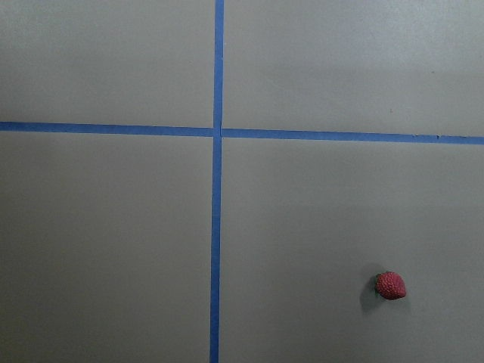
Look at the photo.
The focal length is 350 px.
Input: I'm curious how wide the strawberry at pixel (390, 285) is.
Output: 0.031 m wide.
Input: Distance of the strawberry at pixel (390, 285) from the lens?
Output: Approximately 0.385 m.
